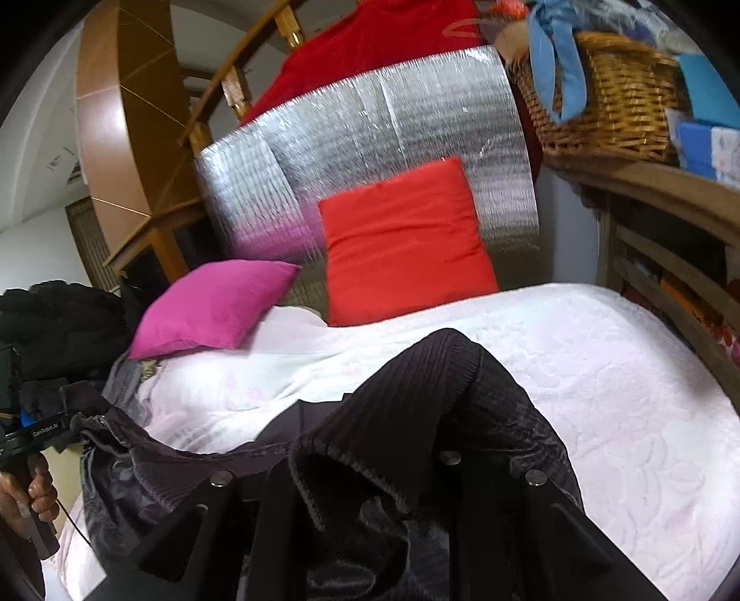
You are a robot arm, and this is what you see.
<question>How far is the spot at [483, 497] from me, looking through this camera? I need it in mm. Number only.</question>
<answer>61</answer>
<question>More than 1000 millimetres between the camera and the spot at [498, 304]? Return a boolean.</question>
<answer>False</answer>
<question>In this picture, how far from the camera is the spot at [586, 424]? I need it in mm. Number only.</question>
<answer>228</answer>
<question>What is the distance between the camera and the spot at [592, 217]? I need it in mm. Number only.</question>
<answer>614</answer>
